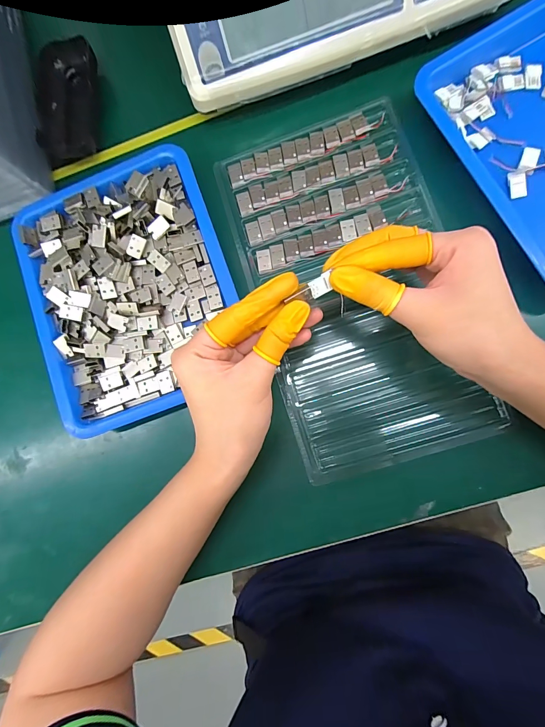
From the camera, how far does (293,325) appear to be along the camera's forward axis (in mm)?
202

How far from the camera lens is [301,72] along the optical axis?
0.28 metres

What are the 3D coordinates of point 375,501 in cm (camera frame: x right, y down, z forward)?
(8.3, 11.1, 27.1)

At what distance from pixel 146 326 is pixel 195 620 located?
3.832ft

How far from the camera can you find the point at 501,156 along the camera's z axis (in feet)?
0.89

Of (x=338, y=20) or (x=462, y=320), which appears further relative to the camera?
(x=338, y=20)

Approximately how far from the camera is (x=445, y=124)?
0.26 meters

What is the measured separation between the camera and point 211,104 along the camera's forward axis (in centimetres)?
28.7

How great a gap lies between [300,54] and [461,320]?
25.2cm

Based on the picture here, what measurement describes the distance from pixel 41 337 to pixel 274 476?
0.23 metres

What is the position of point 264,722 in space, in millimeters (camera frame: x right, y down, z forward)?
(-5, 232, 218)

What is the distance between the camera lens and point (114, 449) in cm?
29.9

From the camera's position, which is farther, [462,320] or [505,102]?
[505,102]

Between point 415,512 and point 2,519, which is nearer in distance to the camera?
point 415,512

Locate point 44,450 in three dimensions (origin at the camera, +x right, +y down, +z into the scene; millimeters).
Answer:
(-210, 80, 311)

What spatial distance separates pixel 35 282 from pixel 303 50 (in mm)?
294

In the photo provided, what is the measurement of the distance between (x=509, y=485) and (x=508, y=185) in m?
0.24

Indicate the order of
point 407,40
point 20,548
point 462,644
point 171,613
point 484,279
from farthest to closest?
point 171,613, point 20,548, point 407,40, point 462,644, point 484,279

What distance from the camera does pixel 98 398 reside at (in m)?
0.29

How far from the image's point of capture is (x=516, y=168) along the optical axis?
0.883 feet

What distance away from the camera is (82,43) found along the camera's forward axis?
12.32 inches

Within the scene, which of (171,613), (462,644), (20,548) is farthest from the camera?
(171,613)

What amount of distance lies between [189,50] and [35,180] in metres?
0.17
